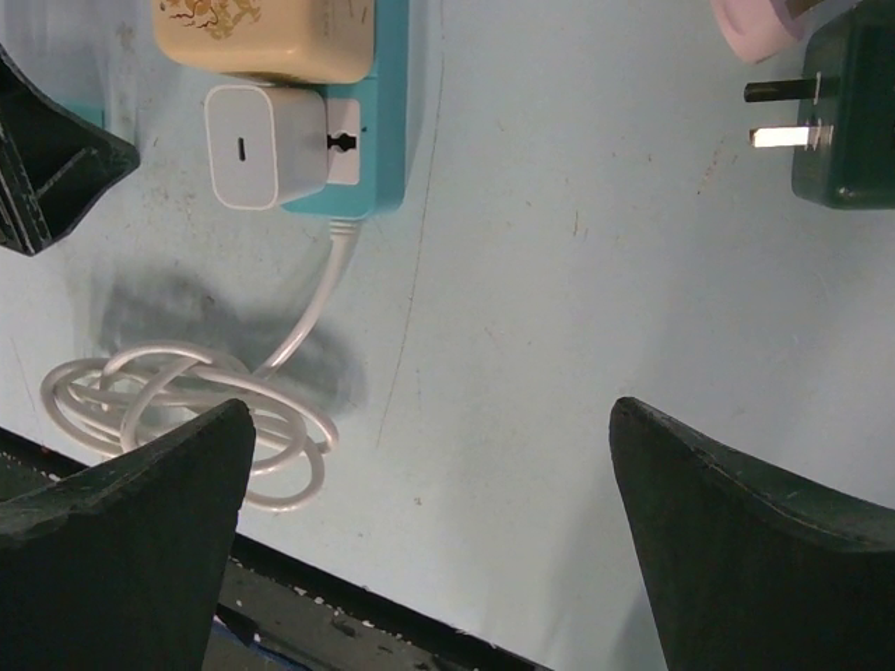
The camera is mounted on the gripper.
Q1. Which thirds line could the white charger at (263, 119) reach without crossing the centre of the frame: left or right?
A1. left

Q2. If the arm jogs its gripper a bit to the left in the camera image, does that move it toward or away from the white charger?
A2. toward

